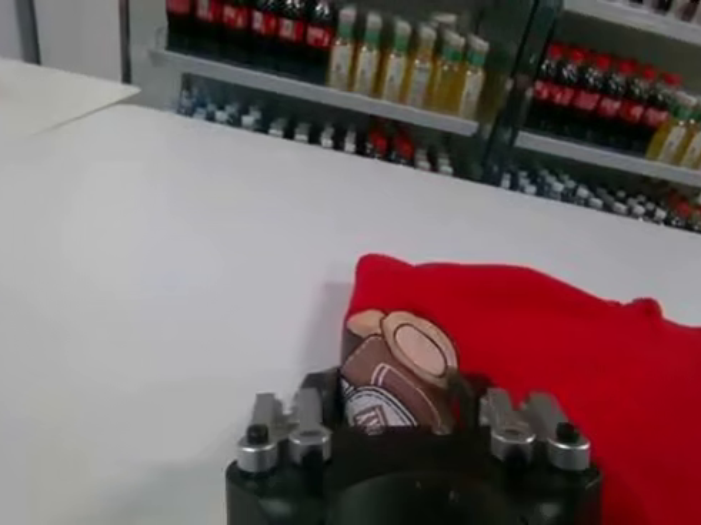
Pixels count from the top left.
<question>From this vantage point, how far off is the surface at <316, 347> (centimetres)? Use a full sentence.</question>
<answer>The camera's distance to the surface at <316, 347> comes out to 27.0cm.</answer>
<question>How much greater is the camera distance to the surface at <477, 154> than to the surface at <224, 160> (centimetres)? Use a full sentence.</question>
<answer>The depth gap between the surface at <224, 160> and the farther surface at <477, 154> is 86.0cm.</answer>
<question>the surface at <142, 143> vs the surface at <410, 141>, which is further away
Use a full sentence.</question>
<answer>Measured from the camera, the farther of the surface at <142, 143> and the surface at <410, 141> is the surface at <410, 141>.</answer>
